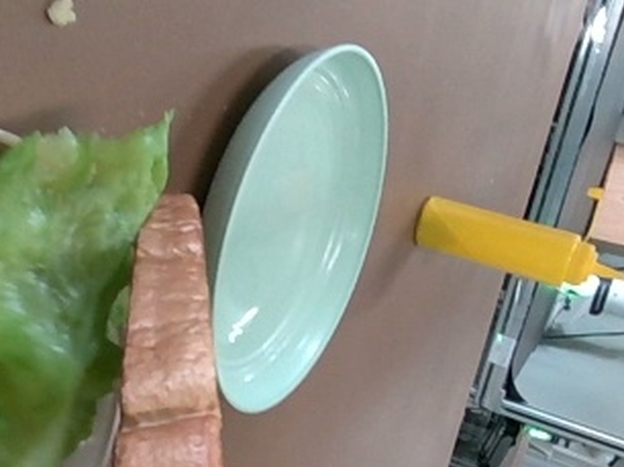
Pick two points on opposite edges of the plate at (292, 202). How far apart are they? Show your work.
Real span ~ 19.1 cm
Opposite edges: (228, 400), (346, 46)
Span in pixels = sqrt((346 - 228)**2 + (400 - 46)**2) = 373 px
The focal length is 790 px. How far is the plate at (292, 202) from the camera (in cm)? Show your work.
Distance = focal length * real span / span in pixels = 790 * 19.1 / 373 = 40.5 cm
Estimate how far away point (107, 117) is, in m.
0.29
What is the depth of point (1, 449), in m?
0.18
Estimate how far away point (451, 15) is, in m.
0.61
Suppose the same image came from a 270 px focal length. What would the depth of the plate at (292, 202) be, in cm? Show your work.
Distance = focal length * real span / span in pixels = 270 * 19.1 / 373 = 13.8 cm
